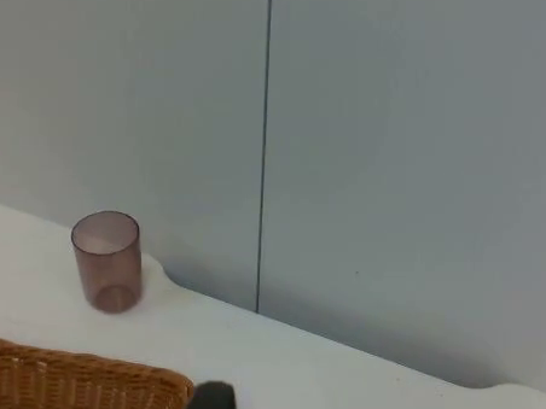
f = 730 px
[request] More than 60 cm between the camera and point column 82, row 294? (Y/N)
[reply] Y
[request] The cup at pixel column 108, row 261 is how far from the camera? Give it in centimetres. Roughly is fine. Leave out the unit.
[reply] 75
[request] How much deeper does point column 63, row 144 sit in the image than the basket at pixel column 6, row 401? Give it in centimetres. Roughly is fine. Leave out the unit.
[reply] 16
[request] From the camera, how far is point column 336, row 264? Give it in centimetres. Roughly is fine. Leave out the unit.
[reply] 77
